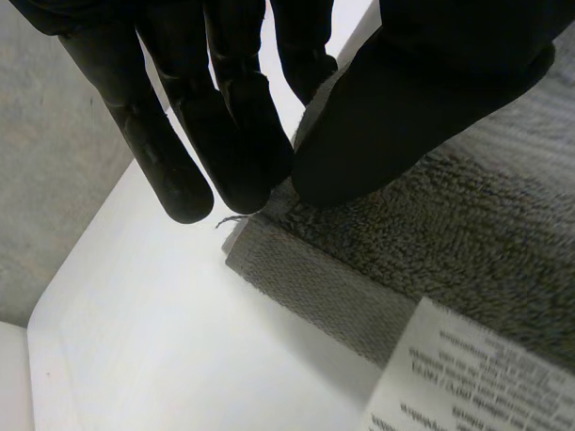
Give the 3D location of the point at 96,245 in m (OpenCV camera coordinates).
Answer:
(-0.275, 0.043, 0.527)

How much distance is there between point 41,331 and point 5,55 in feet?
1.257

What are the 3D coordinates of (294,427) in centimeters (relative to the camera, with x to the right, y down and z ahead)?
(0.3, 10.7, 18.5)

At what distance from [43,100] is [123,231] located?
247 millimetres

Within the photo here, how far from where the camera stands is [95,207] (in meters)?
0.609

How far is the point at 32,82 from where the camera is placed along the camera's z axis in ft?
1.726

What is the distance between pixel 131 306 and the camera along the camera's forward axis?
1.191 feet

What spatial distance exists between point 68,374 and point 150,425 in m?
0.188

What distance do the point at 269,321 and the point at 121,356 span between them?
0.591 ft

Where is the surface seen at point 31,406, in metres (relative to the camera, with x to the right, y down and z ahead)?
(-0.289, 0.216, 0.412)

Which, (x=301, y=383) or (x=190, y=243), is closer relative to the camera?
(x=301, y=383)

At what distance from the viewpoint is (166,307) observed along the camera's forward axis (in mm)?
319

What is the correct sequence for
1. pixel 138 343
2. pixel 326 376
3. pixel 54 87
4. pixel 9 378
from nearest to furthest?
pixel 326 376
pixel 138 343
pixel 9 378
pixel 54 87

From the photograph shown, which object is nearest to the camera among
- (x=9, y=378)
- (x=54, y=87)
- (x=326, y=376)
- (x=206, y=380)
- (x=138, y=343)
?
(x=326, y=376)

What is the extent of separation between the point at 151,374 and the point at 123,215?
0.283 metres

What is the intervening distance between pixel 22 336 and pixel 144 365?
1.204 feet

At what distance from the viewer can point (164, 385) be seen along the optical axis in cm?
27.0

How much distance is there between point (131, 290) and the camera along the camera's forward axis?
0.379 meters

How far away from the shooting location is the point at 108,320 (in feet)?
1.255

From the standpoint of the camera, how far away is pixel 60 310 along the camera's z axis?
495 millimetres

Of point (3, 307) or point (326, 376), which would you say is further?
point (3, 307)

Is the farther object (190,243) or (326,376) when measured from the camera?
(190,243)

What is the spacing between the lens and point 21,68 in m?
0.515
